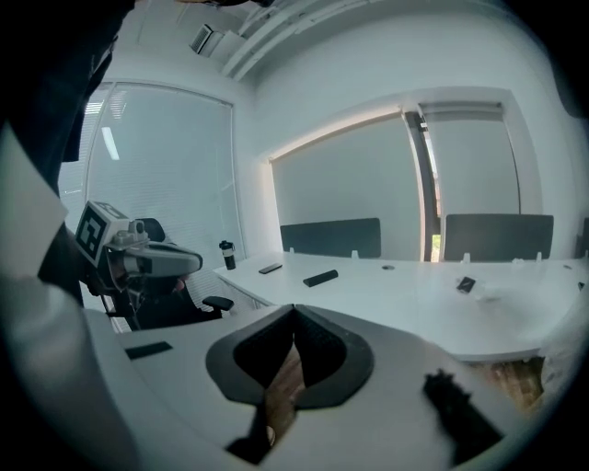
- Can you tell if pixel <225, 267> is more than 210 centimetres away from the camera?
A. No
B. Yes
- A. No
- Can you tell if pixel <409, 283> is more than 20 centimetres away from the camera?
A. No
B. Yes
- B. Yes
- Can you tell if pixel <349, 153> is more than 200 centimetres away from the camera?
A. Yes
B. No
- B. No
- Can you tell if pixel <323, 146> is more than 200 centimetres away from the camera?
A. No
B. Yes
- A. No
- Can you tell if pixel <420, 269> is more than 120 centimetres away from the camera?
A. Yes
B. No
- B. No
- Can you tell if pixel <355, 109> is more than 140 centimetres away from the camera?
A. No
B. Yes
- A. No
